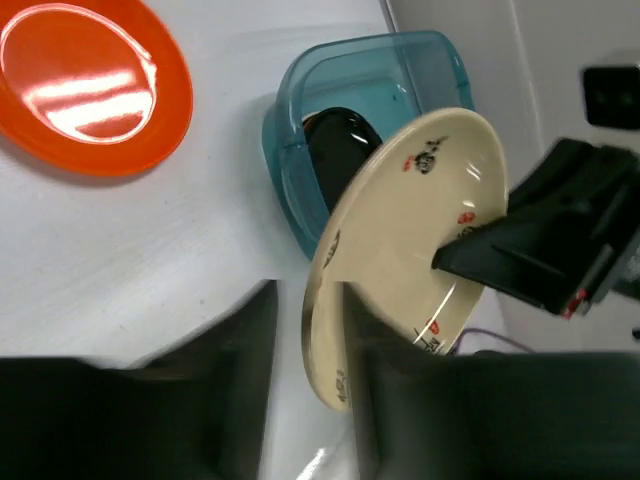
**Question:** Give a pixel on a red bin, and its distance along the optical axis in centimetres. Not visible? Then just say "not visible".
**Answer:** not visible

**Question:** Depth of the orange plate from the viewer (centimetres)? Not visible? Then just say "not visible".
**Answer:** 28.7

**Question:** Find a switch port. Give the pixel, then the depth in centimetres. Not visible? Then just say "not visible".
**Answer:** not visible

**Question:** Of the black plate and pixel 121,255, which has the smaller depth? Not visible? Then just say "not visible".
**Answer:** pixel 121,255

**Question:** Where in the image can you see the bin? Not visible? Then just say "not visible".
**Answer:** 290,130

